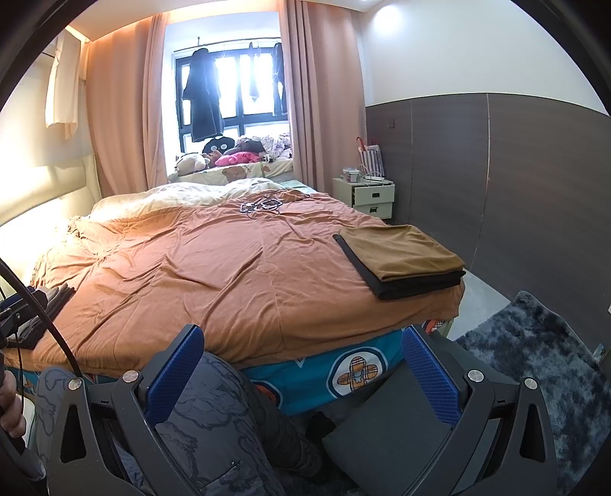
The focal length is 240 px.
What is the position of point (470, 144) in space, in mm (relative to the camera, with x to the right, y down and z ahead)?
(1023, -717, 1151)

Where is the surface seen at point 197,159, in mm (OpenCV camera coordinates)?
(-850, -767, 1641)

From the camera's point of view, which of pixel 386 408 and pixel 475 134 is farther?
pixel 475 134

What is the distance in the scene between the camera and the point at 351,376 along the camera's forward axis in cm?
50.0

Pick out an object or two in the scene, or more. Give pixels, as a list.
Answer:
- orange cover (214,267)

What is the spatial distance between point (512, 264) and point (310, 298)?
1.313m

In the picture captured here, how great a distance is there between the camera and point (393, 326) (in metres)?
0.493

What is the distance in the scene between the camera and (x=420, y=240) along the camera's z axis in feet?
2.096

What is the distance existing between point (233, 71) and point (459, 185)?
84.71 inches

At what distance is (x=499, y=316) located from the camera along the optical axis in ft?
3.174

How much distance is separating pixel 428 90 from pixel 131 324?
206.8 cm

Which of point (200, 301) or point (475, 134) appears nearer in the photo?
point (200, 301)

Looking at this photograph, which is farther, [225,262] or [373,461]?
[225,262]

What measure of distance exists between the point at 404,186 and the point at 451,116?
80.1 centimetres

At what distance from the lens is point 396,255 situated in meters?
0.552

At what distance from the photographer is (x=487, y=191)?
3.707 feet

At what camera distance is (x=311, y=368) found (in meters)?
0.469

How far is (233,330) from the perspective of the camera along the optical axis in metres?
0.397
